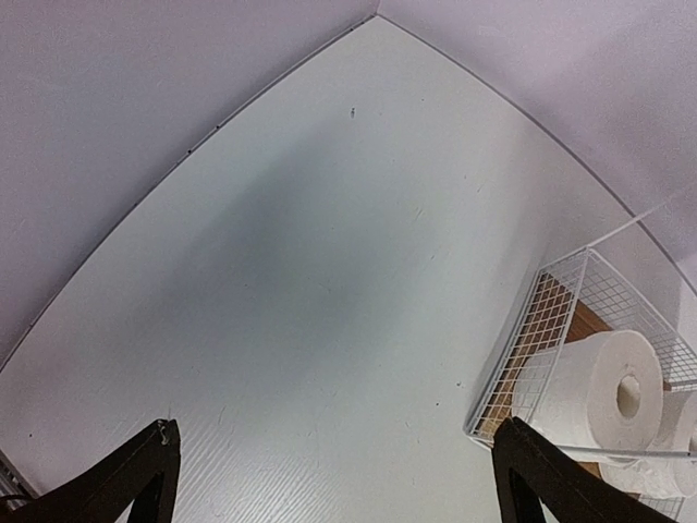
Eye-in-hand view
How far is it from the fingertips to the white roll at 601,402 (cm)? A rough figure will do. Write numbers in words. Twenty-three centimetres
